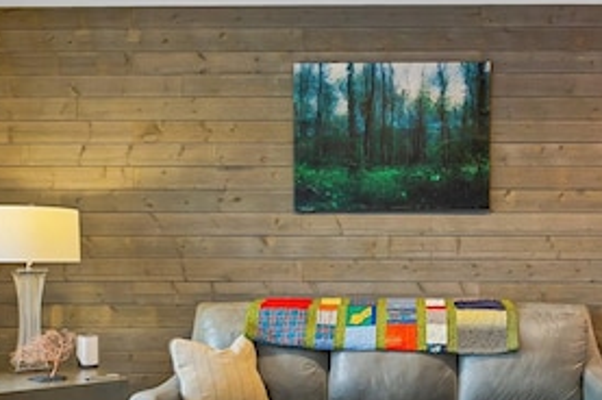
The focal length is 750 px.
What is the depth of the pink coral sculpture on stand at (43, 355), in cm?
337.9
